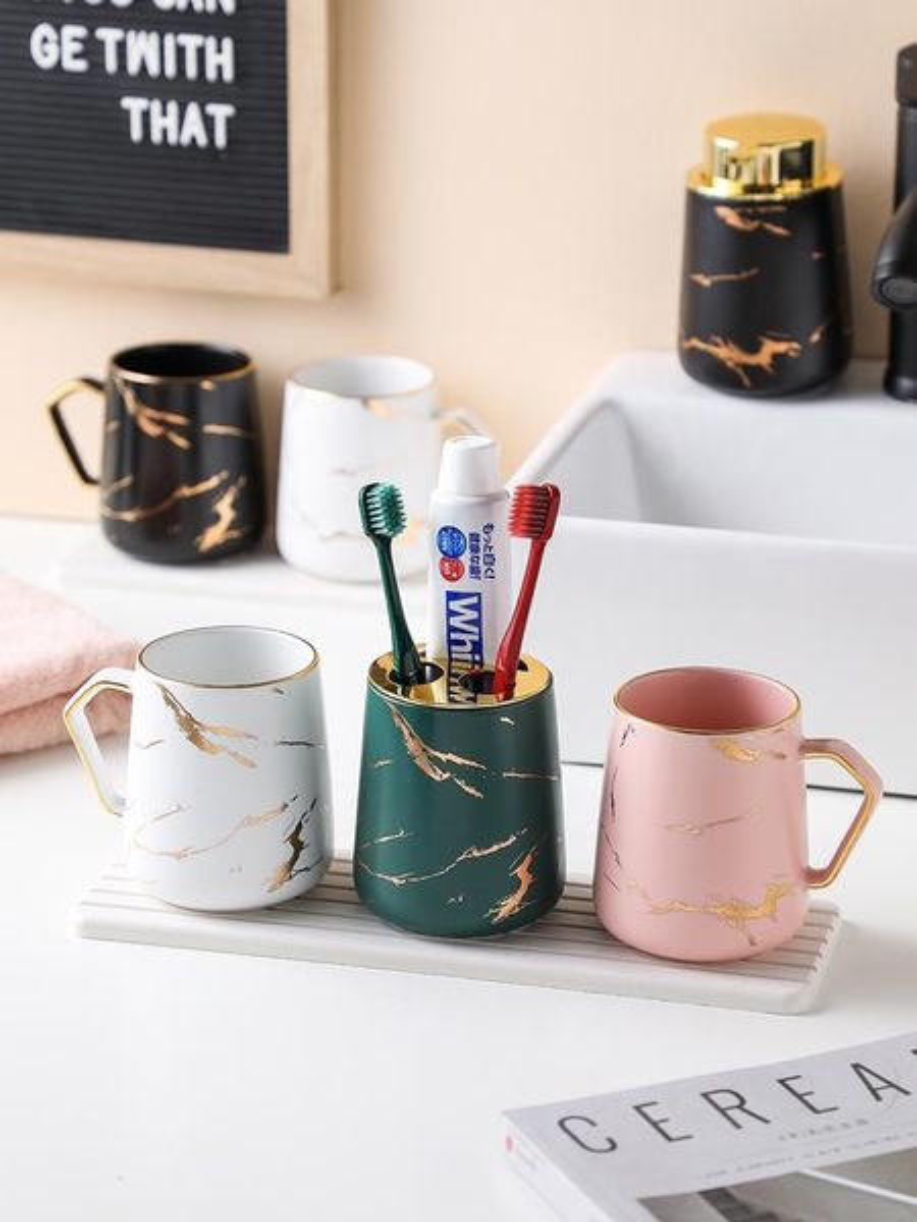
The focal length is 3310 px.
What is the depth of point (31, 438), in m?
2.005
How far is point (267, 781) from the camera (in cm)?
142.1
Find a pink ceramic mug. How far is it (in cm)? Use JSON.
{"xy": [712, 815], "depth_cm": 137.3}
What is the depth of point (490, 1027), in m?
1.381
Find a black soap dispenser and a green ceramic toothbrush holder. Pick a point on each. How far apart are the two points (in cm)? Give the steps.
Black soap dispenser: at (765, 259), depth ≈ 175.2 cm
Green ceramic toothbrush holder: at (459, 805), depth ≈ 139.0 cm
Gap across the image ≈ 31.3 cm
Depth gap = 175.2 - 139.0 = 36.2 cm
Distance = √(gap across the image² + depth gap²) = √(31.3² + 36.2²) = 47.9 cm
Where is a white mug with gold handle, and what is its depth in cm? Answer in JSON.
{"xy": [219, 766], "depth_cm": 141.3}
